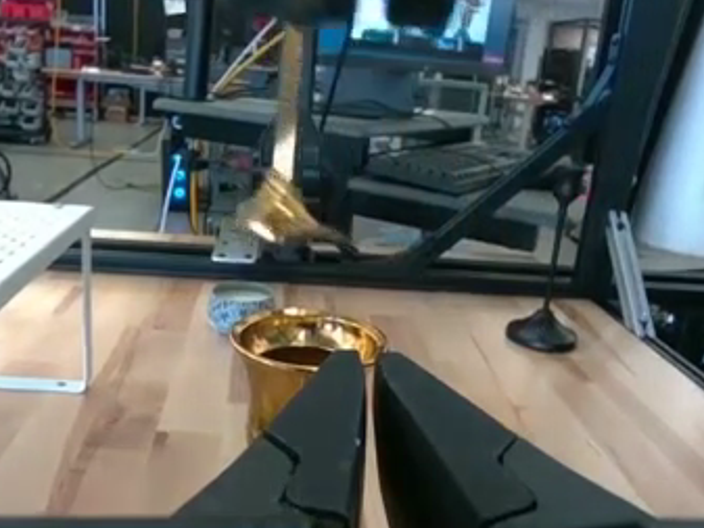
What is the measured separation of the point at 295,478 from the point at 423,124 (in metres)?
0.99

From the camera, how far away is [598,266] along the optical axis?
2.316ft

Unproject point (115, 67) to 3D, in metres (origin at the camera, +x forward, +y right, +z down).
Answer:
(3.373, -1.211, -1.005)

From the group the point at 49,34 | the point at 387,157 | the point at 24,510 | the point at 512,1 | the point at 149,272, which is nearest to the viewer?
the point at 24,510

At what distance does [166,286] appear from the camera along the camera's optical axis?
23.43 inches

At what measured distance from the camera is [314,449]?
0.07 metres

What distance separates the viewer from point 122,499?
13.24 inches

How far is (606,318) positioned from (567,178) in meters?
0.15

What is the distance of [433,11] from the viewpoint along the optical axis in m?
0.40

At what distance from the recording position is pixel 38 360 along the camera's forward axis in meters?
0.45

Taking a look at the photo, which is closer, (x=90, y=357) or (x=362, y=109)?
(x=90, y=357)

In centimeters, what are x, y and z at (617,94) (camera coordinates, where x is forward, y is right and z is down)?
(67.9, 26.0, -16.7)

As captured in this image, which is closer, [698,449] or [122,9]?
[698,449]

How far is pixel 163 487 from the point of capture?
34.9 centimetres

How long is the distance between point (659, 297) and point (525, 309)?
156 millimetres

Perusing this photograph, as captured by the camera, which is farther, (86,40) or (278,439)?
(86,40)

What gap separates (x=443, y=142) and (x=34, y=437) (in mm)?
792

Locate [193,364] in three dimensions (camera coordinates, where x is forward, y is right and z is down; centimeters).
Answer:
(46.7, -11.1, 7.0)

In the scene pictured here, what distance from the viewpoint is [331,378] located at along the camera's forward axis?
0.304 ft

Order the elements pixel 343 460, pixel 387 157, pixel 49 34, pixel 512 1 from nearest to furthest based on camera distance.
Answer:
1. pixel 343 460
2. pixel 387 157
3. pixel 512 1
4. pixel 49 34

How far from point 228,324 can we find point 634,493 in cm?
30.4

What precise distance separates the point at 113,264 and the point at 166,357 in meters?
0.20

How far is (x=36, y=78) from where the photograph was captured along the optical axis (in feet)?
10.78
